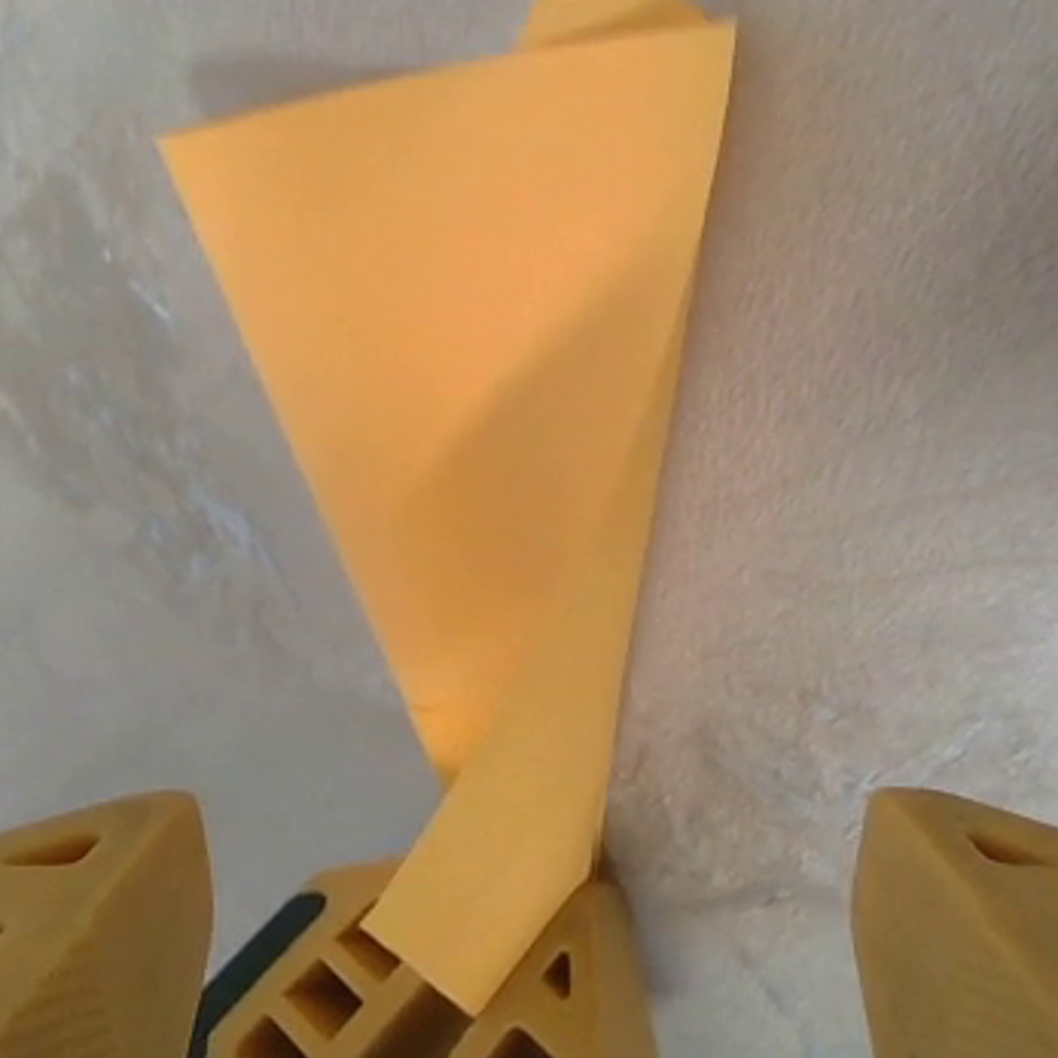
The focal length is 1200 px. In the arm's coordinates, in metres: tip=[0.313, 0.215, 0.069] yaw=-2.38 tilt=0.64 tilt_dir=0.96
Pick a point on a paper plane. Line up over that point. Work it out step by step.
Paper plane: at (474, 361)
Going straight down, the gripper lands at: (849, 487)
Error right in the image ≈ -0.049 m
Error up in the image ≈ 0.001 m
Image right, in the arm's axes = (cos(yaw), sin(yaw)) = (cos(-2.38), sin(-2.38)) = (-0.724, -0.690)
Image up, in the arm's axes = (-sin(yaw), cos(yaw)) = (0.690, -0.724)
Move = error right · image right + error up · image up = -0.049 · (-0.724, -0.690) + 0.001 · (0.690, -0.724) = (0.036, 0.033) m
Target = tip + move = (0.313, 0.215) + (0.036, 0.033) = (0.349, 0.248) m
Distance to move = √(0.036² + 0.033²) = 0.049 m
Lined up to begin with (within 0.02 m)? 0.049 ≥ 0.02, so no
